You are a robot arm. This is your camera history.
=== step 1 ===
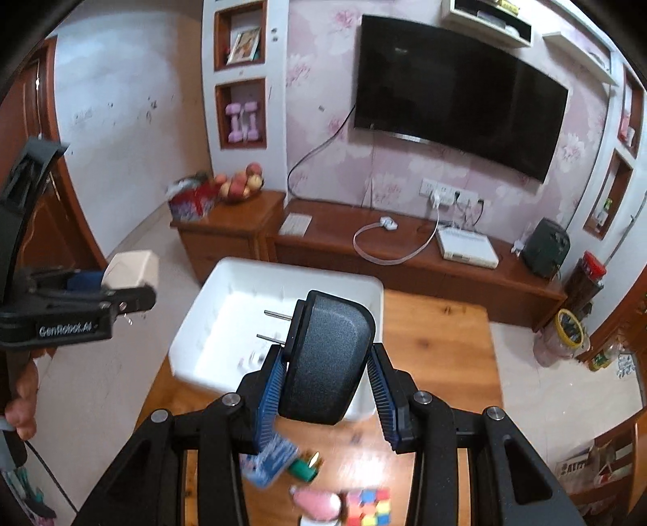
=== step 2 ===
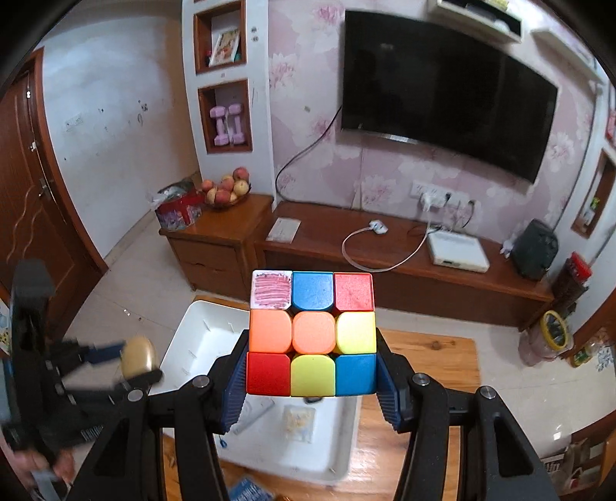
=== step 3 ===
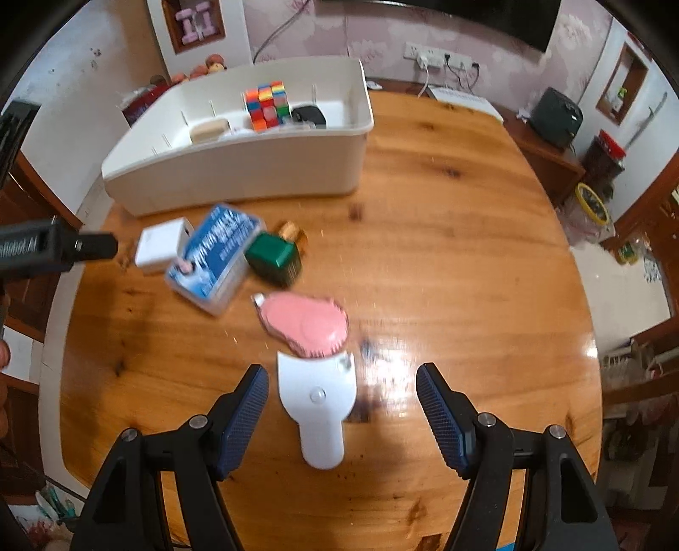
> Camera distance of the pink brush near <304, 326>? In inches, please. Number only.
7.1
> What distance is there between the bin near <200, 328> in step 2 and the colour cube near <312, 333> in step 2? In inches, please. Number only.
15.1
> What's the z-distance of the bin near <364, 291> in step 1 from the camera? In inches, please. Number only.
17.3
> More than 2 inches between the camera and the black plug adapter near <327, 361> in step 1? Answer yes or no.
Yes
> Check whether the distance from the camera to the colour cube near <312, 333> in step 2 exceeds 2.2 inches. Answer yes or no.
Yes
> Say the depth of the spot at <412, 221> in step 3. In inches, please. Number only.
9.3
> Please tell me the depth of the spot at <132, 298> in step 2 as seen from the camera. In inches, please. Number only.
48.9
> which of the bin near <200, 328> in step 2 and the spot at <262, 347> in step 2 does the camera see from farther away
bin near <200, 328> in step 2
